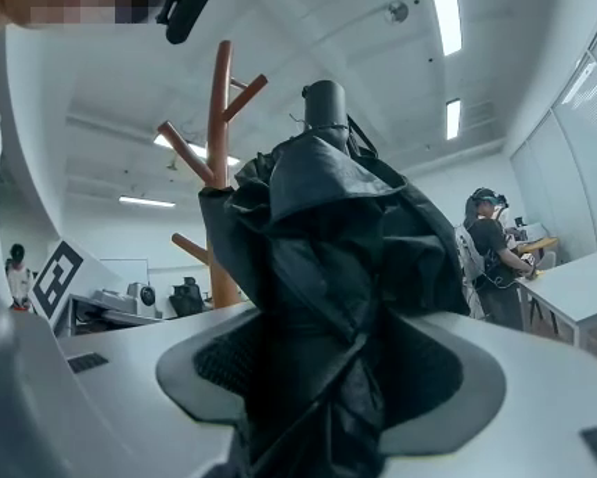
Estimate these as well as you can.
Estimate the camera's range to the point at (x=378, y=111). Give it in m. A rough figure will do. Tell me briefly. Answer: The camera is separated from the point at (x=378, y=111) by 3.70 meters.
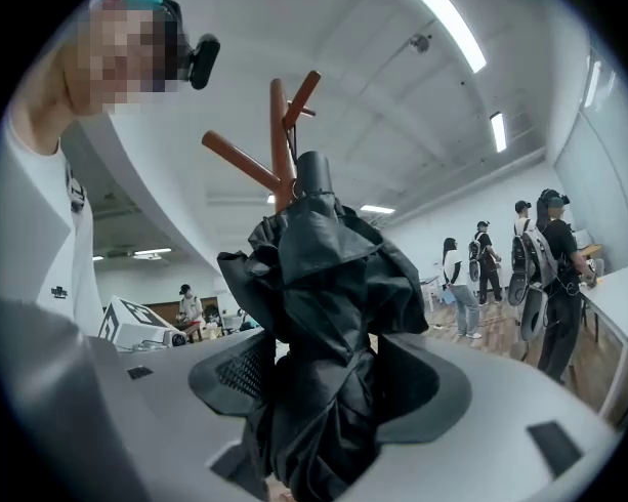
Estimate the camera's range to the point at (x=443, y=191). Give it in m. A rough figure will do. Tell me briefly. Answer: The camera is separated from the point at (x=443, y=191) by 3.74 meters.
